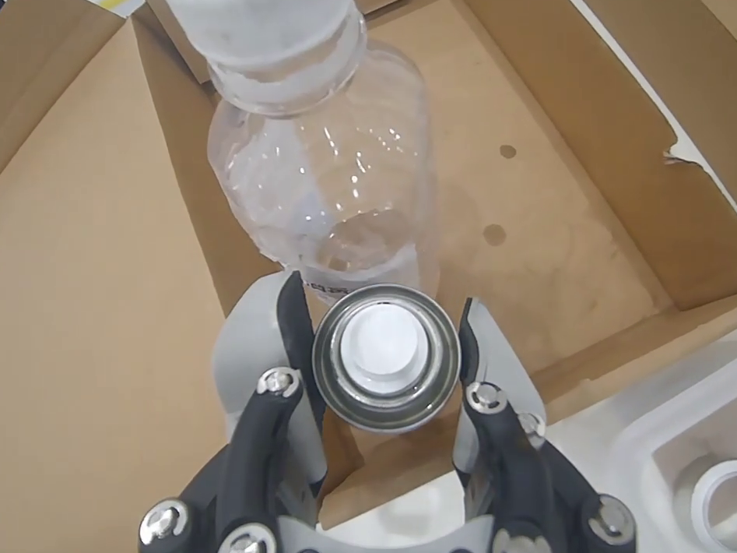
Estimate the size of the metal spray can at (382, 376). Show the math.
Actual span ≈ 4.3 cm
Edges: (375, 431), (396, 285)
Span in the image = √((396 - 375)² + (431 - 285)²) = 148 px
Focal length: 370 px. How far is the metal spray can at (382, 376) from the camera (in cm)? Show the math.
Depth = focal length · actual span / span in the image = 370 · 4.3 / 148 = 10.8 cm
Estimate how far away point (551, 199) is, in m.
0.22
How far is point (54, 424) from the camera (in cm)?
20.7
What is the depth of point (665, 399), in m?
0.19
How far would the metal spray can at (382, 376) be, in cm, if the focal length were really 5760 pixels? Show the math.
Depth = focal length · actual span / span in the image = 5760 · 4.3 / 148 = 167.4 cm
